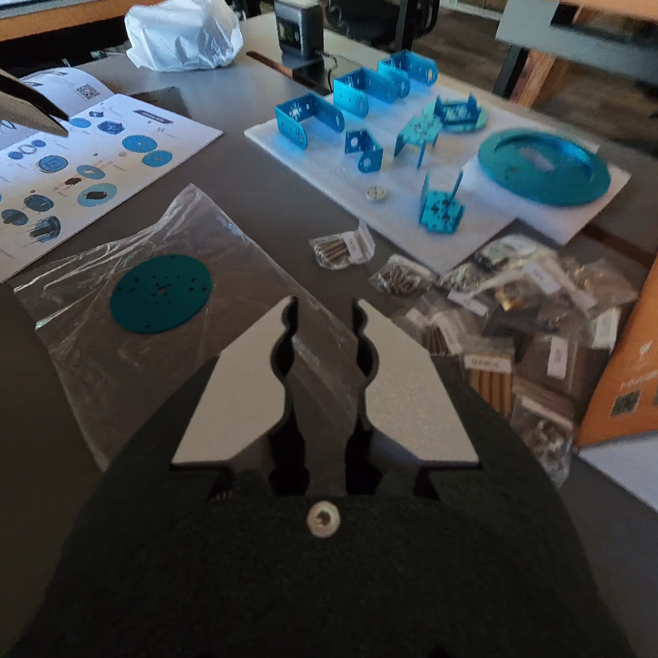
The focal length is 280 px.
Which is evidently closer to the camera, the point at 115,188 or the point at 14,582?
the point at 14,582

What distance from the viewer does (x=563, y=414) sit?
0.176m

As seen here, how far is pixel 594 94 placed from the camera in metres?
1.944

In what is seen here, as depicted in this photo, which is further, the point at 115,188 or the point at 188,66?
the point at 188,66

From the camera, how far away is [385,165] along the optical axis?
0.307m

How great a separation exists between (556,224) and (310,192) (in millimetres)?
232

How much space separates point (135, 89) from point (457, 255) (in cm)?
54.3

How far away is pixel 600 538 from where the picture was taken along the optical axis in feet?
0.475

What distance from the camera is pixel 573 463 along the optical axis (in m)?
0.162

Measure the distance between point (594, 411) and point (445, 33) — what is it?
3967mm

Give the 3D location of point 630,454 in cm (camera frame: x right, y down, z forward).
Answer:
(15.0, 6.3, 13.8)

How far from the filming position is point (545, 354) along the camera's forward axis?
0.630ft

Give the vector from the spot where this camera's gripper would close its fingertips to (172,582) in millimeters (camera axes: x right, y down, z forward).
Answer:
(-23, 54, -110)

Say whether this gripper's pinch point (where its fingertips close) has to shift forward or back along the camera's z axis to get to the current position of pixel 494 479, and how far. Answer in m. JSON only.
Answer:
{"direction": "back", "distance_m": 0.093}

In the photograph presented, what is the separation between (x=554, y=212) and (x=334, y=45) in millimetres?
517

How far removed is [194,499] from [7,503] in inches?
7.81

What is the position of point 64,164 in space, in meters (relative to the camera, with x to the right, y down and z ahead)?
(-0.311, -0.194, 0.325)

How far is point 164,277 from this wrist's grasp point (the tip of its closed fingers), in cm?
16.8

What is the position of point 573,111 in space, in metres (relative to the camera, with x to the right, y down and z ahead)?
(1.631, -1.453, 1.842)

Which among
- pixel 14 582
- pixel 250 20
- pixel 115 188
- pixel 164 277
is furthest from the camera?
pixel 250 20

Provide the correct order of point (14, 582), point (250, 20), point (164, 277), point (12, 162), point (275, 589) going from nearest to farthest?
point (275, 589) < point (14, 582) < point (164, 277) < point (12, 162) < point (250, 20)

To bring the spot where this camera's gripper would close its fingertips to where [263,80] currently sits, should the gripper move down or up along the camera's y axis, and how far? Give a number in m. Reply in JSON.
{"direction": "up", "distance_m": 0.375}

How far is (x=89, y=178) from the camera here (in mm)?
312

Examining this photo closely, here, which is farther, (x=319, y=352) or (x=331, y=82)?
(x=331, y=82)

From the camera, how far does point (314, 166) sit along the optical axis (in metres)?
0.311

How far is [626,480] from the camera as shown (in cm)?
15.1

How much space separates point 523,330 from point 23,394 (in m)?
0.356
